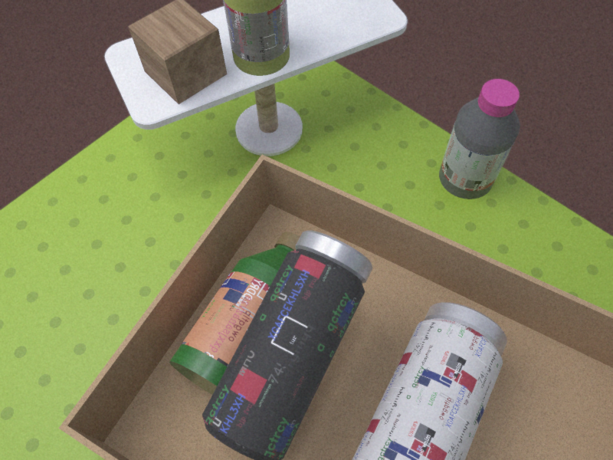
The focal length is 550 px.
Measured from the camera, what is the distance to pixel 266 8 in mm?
400

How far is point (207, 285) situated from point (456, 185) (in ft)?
0.829

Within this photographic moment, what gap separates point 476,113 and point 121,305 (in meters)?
0.351

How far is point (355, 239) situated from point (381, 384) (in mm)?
131

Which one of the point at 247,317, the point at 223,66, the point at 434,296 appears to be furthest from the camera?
the point at 434,296

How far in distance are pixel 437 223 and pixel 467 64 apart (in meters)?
1.471

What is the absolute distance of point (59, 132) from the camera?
5.635 ft

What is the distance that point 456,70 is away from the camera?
71.64 inches

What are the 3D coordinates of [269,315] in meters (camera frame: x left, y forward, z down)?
(0.025, 0.365, 0.056)

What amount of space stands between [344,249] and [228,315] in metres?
0.107

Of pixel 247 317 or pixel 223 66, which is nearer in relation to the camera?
pixel 247 317

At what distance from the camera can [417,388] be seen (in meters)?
0.385

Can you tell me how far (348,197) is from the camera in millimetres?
456

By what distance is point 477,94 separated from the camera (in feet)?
5.792

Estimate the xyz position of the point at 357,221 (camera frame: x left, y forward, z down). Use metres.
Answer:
(-0.044, 0.479, -0.007)

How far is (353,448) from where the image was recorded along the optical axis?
0.428 m

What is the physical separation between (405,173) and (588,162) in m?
1.302

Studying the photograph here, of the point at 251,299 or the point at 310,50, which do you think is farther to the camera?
the point at 310,50

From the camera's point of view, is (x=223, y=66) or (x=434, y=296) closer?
(x=223, y=66)

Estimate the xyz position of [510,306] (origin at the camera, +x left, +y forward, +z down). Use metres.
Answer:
(-0.170, 0.460, 0.064)

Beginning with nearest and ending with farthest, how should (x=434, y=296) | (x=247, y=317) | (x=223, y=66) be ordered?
(x=247, y=317) < (x=223, y=66) < (x=434, y=296)

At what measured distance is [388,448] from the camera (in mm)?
367

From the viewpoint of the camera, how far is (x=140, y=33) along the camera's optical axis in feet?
1.349
